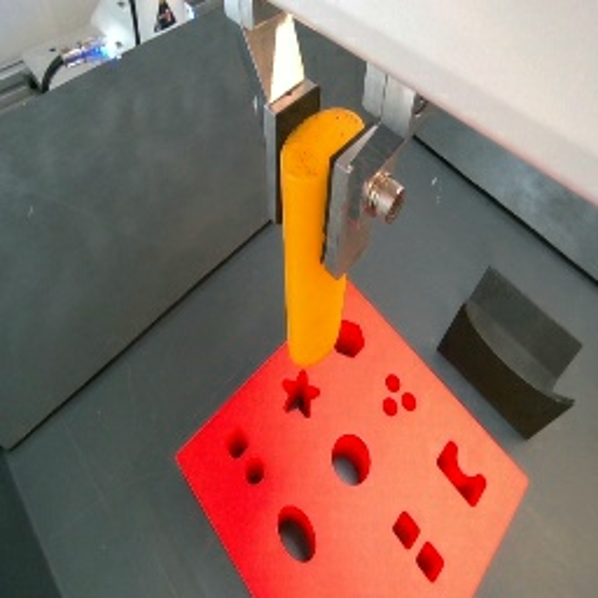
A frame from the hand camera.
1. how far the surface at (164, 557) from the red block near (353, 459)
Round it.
Somewhere around 19 centimeters.
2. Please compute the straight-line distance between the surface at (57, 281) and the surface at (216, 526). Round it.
Around 24 centimeters, point to point.
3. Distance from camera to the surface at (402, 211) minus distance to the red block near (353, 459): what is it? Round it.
It's 18 centimeters deeper.
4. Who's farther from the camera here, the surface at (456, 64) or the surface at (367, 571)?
The surface at (367, 571).
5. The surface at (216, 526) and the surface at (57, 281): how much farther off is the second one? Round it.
Close to 7 centimeters.
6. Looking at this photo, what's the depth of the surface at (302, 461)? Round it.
I'd say 33 centimeters.
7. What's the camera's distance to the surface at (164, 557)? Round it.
It's 33 centimeters away.
